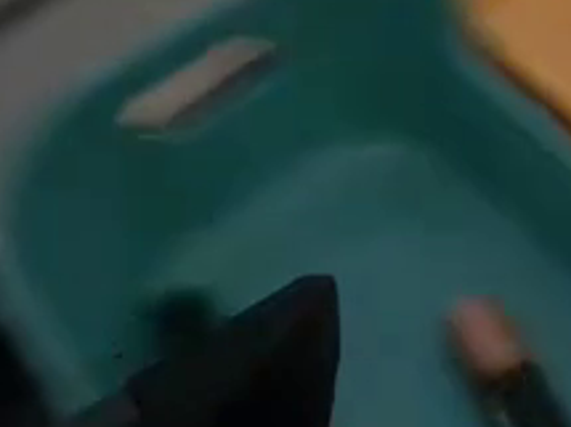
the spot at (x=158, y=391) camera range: 3.1 inches.
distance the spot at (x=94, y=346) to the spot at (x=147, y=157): 1.6 inches.
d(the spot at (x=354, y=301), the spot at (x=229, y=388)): 5.1 inches.
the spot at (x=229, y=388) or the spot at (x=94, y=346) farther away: The spot at (x=94, y=346).
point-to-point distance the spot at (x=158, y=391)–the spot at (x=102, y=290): 4.5 inches.
